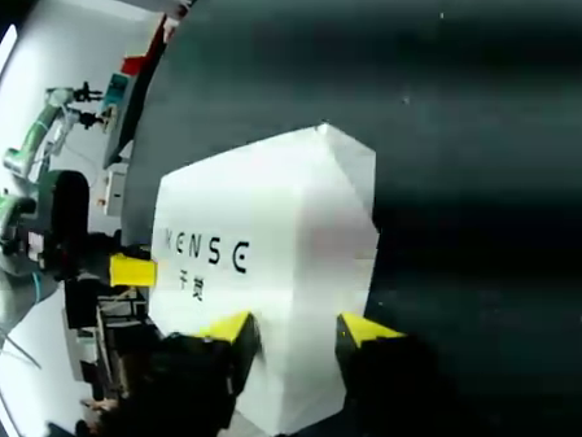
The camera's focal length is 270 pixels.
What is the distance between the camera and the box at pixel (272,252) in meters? 0.111 m.
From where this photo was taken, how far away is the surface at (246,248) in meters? 0.124 m.
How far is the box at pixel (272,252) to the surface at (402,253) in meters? 0.058 m.
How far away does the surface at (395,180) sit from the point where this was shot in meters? 0.121 m.
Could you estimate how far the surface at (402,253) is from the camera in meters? 0.115 m.
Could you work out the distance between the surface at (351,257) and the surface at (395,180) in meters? 0.042 m.
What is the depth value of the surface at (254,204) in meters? 0.124 m.
